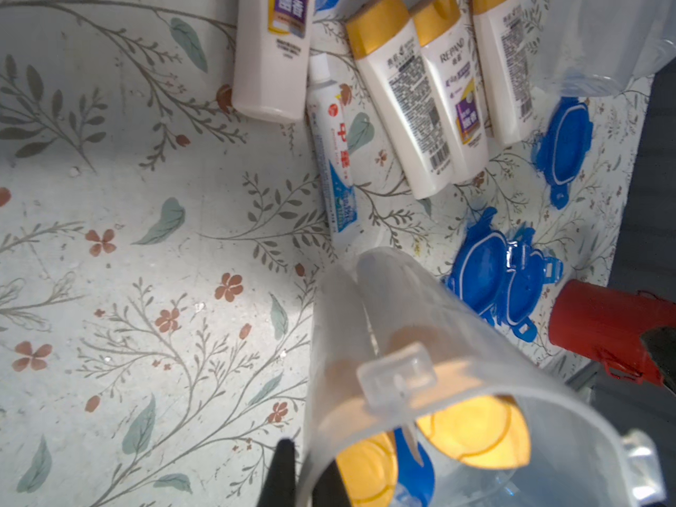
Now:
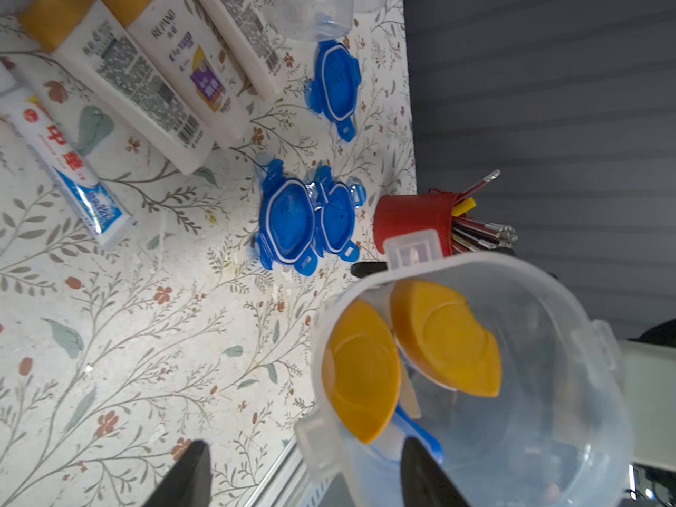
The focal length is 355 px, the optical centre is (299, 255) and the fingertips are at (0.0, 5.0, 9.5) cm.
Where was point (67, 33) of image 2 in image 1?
[382, 43]
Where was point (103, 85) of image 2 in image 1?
[388, 96]
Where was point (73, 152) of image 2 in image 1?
[346, 151]
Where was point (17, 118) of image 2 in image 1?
[322, 110]
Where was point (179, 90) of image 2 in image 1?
[444, 115]
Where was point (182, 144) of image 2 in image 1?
[430, 168]
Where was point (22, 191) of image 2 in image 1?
[294, 174]
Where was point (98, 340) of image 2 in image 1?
[298, 330]
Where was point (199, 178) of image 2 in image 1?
[419, 205]
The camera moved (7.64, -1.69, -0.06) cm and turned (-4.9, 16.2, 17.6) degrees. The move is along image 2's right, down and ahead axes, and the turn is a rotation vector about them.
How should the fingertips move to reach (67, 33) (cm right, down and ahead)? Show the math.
In image 1: (382, 43)
Lens distortion: small
Without the rotation = (382, 43) rotated by (4.9, -16.2, -17.6) degrees = (207, -1)
Shift in x = 207 - 67 = 140 px
Pixels from centre = 207 - 299 = -92 px
Depth = (focal length * move right - pixels from centre * move ahead) / shift = (355 * 7.64 - (-92) * (-0.06)) / 140 = (2712.2 - 5.52) / 140 = 2706.68 / 140 = 19.3 cm
Right of the camera: about -12.6 cm
Down from the camera: about -11.3 cm
Offset = (right, down, depth) - fingertips = (-12.6, -11.3, 19.3) - (0.0, 5.0, 9.5) = (-12.6, -16.3, 9.8) cm
If I closed now, would that point be between the fingertips? no
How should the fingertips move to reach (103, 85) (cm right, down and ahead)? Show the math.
In image 1: (388, 96)
Lens distortion: small
Without the rotation = (388, 96) rotated by (4.9, -16.2, -17.6) degrees = (231, 55)
Shift in x = 231 - 103 = 128 px
Pixels from centre = 231 - 299 = -68 px
Depth = (focal length * move right - pixels from centre * move ahead) / shift = (355 * 7.64 - (-68) * (-0.06)) / 128 = (2712.2 - 4.08) / 128 = 2708.12 / 128 = 21.2 cm
Right of the camera: about -11.7 cm
Down from the camera: about -9.5 cm
Offset = (right, down, depth) - fingertips = (-11.7, -9.5, 21.2) - (0.0, 5.0, 9.5) = (-11.7, -14.5, 11.7) cm
If I closed now, would that point be between the fingertips? no
